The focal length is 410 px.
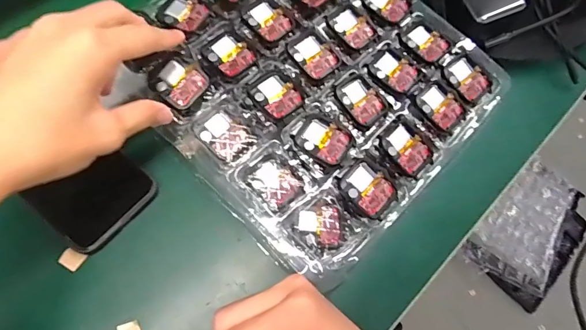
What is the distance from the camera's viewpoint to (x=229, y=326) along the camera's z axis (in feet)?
0.854

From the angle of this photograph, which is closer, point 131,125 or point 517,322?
point 131,125

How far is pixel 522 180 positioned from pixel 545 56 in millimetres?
765

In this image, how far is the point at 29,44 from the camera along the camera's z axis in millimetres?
225

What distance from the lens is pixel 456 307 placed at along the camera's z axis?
1070 millimetres

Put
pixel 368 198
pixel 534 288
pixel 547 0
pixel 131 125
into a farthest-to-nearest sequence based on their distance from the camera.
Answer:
pixel 534 288 > pixel 547 0 > pixel 368 198 > pixel 131 125

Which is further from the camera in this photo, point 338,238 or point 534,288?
point 534,288

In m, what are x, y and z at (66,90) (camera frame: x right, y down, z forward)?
(-0.124, -0.041, 0.224)

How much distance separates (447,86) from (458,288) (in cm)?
86.4

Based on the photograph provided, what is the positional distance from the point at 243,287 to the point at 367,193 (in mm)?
124

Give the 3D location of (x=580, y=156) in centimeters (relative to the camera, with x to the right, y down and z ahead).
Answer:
(89.9, -2.6, 127.9)

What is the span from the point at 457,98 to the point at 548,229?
90.7 cm

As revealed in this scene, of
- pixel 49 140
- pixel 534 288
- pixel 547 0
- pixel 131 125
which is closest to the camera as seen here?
pixel 49 140

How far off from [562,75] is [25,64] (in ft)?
1.588

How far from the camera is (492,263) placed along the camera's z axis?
1040 millimetres

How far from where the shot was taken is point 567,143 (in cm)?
128.5

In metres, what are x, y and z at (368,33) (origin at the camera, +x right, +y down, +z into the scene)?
(0.070, -0.122, 0.378)

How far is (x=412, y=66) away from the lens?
36.7 cm

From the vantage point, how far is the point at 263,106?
336 mm

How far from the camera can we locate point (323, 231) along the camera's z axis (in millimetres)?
325

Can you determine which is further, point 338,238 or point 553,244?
point 553,244

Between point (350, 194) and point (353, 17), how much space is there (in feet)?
0.564

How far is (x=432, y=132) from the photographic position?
36.1 centimetres
